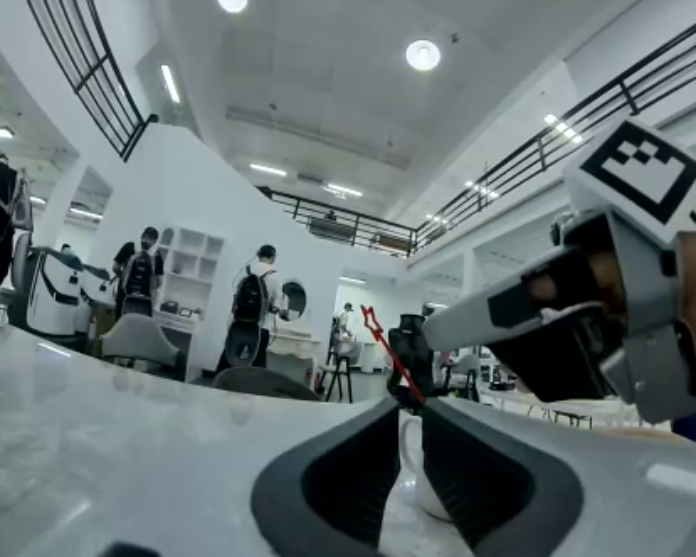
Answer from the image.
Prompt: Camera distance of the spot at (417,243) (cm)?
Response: That's 640.0 cm.

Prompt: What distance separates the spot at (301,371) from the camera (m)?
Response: Depth: 3.559 m.

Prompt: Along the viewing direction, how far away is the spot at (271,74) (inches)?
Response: Somewhere near 195.9 in.

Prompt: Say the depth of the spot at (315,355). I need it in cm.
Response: It's 346.2 cm away.

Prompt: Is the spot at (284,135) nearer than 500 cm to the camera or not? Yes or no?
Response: no

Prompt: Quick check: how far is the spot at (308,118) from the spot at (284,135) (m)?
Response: It's about 0.973 m.

